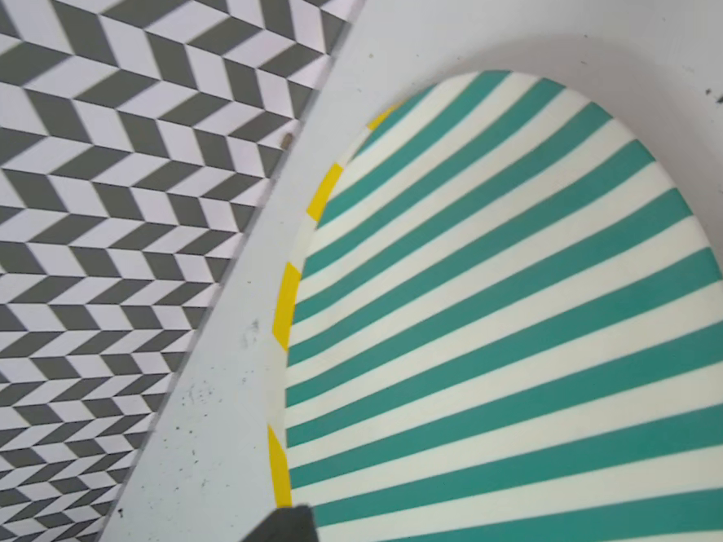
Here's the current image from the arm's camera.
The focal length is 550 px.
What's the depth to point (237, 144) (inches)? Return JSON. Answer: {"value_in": 15.3}
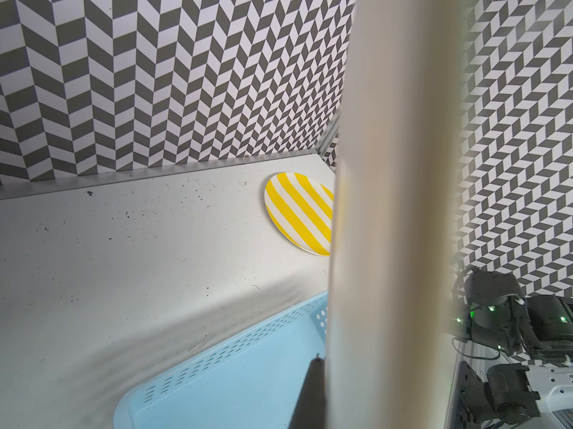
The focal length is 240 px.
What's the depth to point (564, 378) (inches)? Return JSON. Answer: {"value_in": 12.1}
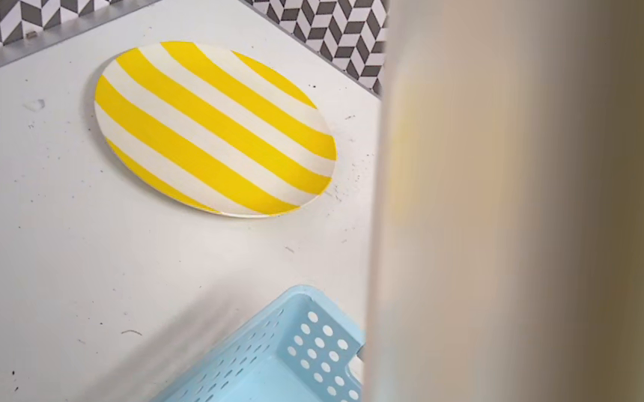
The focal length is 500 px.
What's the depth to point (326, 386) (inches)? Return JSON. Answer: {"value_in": 15.8}
